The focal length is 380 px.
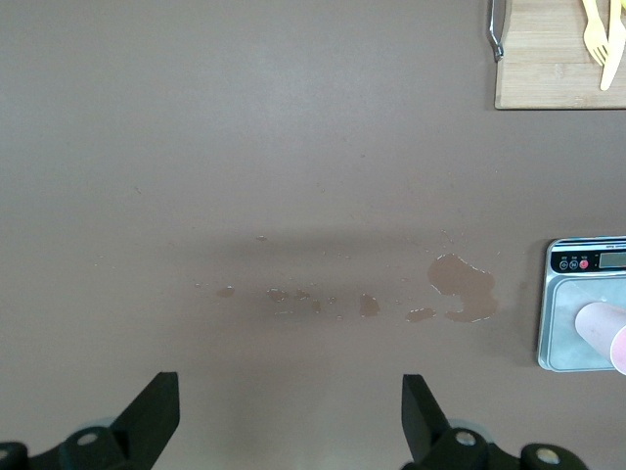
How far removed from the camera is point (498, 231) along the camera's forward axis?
1.770ft

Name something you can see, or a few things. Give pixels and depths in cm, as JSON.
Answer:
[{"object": "cup", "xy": [606, 328], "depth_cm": 47.0}]

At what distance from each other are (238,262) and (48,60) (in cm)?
35.3

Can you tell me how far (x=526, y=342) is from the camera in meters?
0.577

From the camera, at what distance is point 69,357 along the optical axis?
1.858 ft

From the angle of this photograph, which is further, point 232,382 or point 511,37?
point 232,382

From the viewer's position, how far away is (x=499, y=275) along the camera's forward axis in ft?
1.817

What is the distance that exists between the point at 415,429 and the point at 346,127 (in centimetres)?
43.2

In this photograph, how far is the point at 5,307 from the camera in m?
0.547

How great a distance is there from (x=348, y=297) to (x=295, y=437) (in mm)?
251

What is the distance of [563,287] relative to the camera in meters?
0.525

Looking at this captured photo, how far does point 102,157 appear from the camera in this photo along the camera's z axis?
0.505m

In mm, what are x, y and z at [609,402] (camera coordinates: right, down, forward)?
(471, 262, 603)

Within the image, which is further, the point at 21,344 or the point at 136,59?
the point at 21,344

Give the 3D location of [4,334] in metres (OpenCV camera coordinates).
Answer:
(-0.460, 0.140, 0.555)

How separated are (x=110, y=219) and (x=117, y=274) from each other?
0.080m

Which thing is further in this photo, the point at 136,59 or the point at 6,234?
the point at 6,234

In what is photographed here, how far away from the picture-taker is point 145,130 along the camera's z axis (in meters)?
0.499
